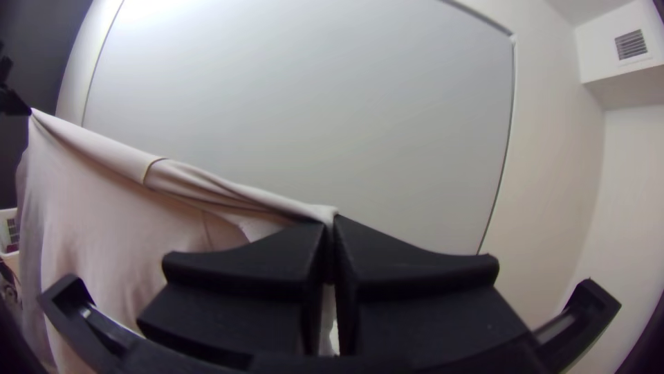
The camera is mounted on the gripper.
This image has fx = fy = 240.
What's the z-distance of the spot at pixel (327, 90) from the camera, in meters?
Looks like 0.654 m.
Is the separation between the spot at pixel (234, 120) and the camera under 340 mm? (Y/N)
N.
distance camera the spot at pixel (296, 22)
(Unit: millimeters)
It's about 624 mm away.
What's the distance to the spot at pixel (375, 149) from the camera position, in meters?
That's 0.683 m.
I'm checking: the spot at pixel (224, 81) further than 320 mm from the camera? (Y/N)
Y.
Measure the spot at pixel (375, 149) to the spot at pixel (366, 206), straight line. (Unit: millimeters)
Looks like 171 mm.
